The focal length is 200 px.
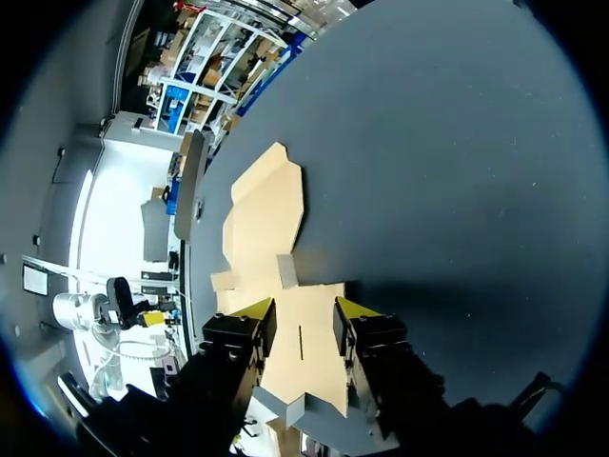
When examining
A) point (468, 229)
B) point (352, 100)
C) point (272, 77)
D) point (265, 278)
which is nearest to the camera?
point (468, 229)

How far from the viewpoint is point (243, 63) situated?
210.9 cm

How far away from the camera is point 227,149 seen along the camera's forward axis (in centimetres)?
54.5

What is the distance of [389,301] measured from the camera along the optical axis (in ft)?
0.47

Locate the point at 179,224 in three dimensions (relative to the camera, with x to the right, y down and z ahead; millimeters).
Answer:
(-1164, -40, 1577)

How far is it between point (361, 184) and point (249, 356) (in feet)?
0.54

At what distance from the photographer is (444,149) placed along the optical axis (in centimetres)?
12.1

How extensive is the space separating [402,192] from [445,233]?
49mm

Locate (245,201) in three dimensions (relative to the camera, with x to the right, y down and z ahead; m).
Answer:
(-0.116, -0.052, 0.370)

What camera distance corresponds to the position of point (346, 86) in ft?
0.68

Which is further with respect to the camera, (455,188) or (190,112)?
(190,112)

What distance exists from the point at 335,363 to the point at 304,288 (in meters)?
0.09

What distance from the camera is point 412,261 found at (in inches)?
5.33

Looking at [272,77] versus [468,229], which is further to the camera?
[272,77]

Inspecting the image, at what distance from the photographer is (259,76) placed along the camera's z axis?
6.150 ft

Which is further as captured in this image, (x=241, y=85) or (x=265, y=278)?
(x=241, y=85)

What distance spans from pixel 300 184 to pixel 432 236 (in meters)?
0.16

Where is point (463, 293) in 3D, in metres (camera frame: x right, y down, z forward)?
(0.108, 0.045, 0.100)

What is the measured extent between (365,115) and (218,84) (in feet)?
9.50

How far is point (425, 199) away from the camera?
0.13 meters

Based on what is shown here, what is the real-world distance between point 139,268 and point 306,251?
135.35 inches

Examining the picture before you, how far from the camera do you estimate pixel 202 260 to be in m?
0.59

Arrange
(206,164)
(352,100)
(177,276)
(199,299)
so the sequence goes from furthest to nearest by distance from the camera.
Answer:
(206,164)
(177,276)
(199,299)
(352,100)
